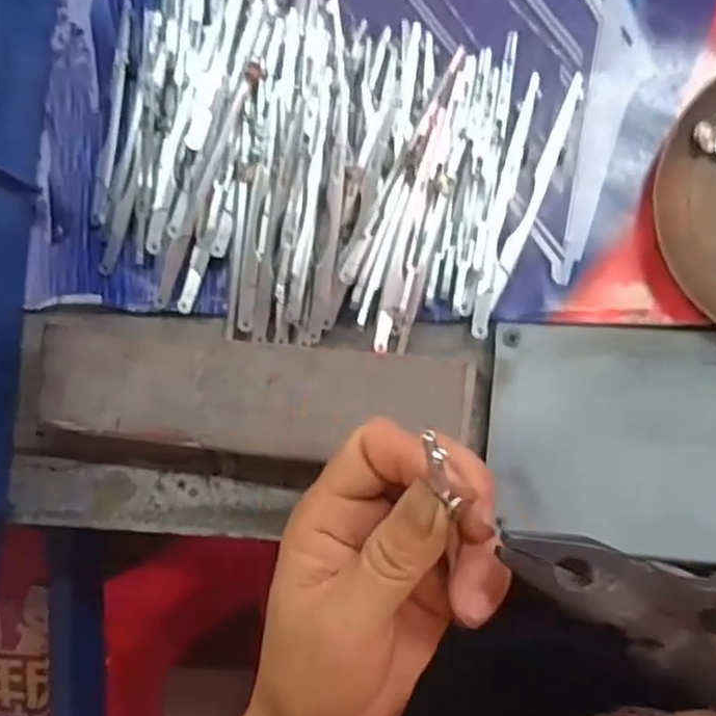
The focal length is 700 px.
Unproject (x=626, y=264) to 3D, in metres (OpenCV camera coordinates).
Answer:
(0.114, -0.037, 0.302)

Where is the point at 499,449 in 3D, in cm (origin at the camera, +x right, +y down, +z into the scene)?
(6.0, 4.1, 29.4)

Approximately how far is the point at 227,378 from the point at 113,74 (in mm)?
160

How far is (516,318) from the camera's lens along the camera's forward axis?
0.991 feet

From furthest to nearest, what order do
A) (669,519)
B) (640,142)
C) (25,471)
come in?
(25,471)
(640,142)
(669,519)

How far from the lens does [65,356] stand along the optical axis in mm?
312

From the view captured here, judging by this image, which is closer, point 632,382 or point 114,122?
point 632,382

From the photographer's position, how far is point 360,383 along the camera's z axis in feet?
0.94

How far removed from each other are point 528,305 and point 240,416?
0.13m

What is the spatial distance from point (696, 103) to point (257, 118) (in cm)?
17.9

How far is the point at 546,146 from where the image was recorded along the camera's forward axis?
308 millimetres

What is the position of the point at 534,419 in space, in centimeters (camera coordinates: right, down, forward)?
(7.5, 2.8, 29.3)

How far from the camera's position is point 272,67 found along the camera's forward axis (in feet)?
1.04

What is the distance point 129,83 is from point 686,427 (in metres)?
0.29

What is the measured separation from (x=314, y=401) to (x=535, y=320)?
10.0 cm

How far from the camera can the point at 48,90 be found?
356 mm

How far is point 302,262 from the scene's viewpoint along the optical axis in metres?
0.31

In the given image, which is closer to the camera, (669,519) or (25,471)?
(669,519)

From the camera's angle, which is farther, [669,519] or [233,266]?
[233,266]

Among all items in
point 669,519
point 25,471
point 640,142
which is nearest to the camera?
point 669,519

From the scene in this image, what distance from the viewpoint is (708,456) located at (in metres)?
0.28

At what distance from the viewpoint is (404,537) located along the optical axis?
21.7 cm

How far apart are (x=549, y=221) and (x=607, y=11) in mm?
90
